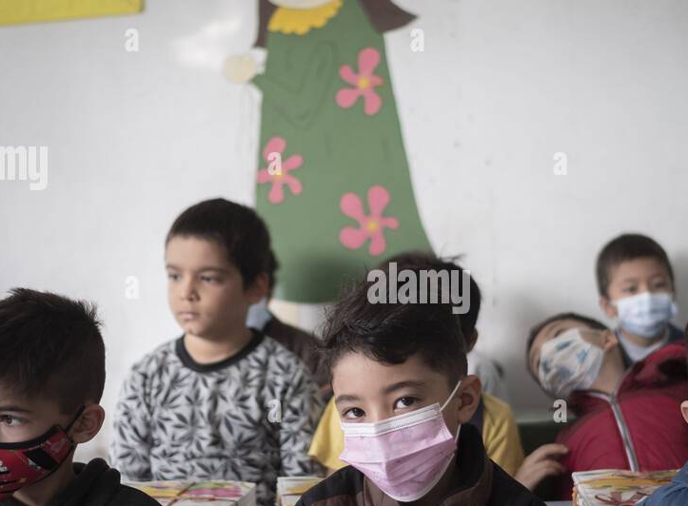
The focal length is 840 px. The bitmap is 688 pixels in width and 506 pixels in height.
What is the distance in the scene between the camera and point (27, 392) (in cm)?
104

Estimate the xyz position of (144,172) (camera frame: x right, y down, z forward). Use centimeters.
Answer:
(-55, -22, 245)

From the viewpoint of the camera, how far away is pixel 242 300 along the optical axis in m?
2.08

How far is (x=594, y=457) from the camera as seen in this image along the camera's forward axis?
1.74 meters

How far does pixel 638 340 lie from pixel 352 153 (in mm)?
980

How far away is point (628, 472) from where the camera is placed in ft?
4.46

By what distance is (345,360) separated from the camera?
39.7 inches

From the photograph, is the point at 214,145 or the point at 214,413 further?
the point at 214,145

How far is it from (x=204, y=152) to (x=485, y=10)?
89 cm

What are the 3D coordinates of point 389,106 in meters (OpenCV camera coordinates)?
(0.14, -0.42, 2.50)

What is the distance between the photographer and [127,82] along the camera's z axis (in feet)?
8.02

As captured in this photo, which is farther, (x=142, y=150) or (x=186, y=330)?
(x=142, y=150)

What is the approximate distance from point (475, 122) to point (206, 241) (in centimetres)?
86

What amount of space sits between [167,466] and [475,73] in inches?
53.6

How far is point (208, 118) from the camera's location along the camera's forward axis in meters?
2.51

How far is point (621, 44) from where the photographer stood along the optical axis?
2.29m

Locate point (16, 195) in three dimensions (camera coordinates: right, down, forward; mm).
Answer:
(-837, -142, 2279)

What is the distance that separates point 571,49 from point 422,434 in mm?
1650

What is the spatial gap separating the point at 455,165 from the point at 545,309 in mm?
497

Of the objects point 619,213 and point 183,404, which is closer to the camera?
point 183,404

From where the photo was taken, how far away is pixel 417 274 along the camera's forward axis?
1396mm
